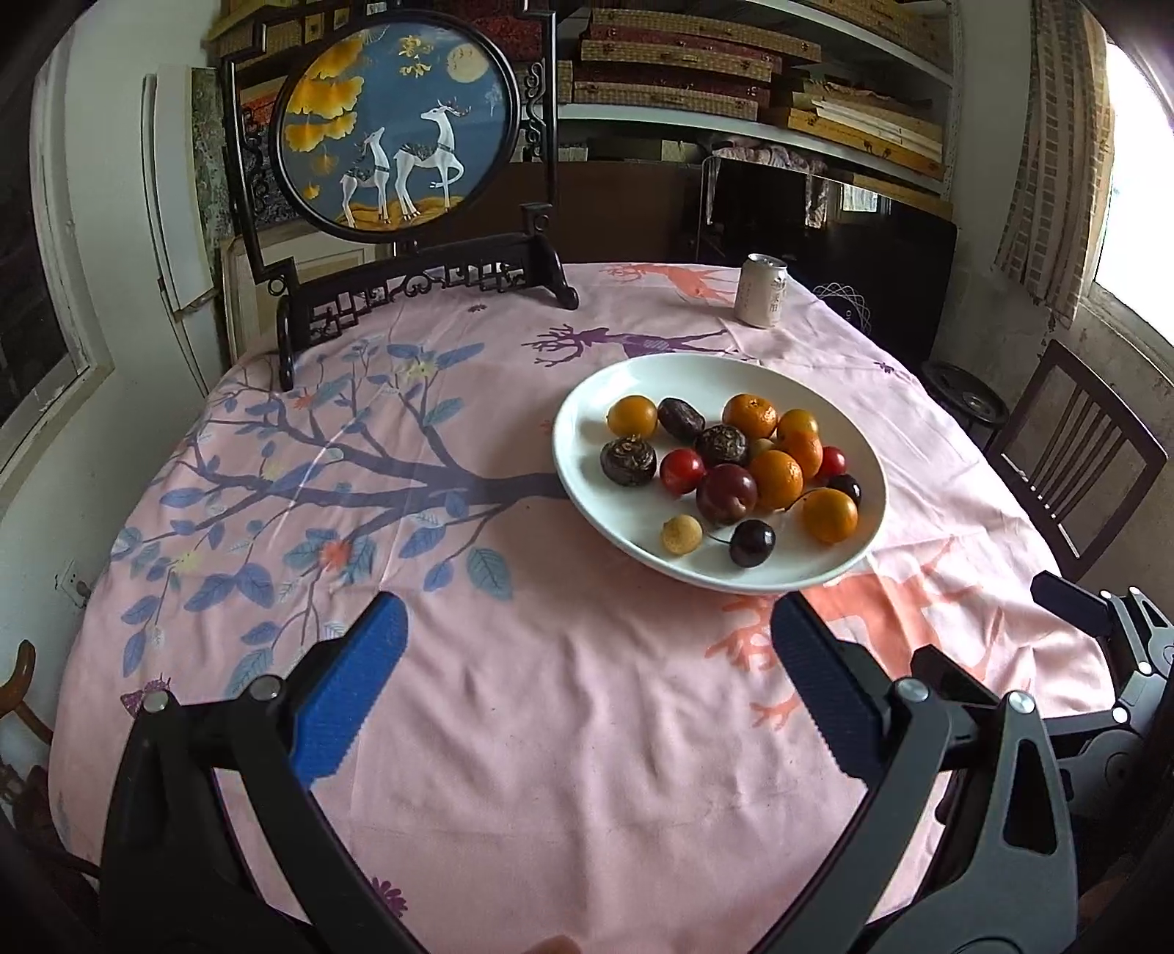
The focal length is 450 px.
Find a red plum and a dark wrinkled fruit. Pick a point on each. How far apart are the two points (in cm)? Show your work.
Red plum: pixel (727, 494), depth ≈ 27.2 cm
Dark wrinkled fruit: pixel (628, 461), depth ≈ 30.6 cm
Difference in the image plane ≈ 6.3 cm
Depth difference = 30.6 − 27.2 = 3.4 cm
Total distance = √(difference in the image plane² + depth difference²) = √(6.3² + 3.4²) = 7.2 cm
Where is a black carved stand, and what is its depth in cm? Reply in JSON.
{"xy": [397, 118], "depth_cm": 36.9}
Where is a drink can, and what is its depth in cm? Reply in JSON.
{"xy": [764, 290], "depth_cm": 51.5}
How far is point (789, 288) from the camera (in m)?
0.668
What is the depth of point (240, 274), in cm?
100.7
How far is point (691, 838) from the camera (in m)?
0.153
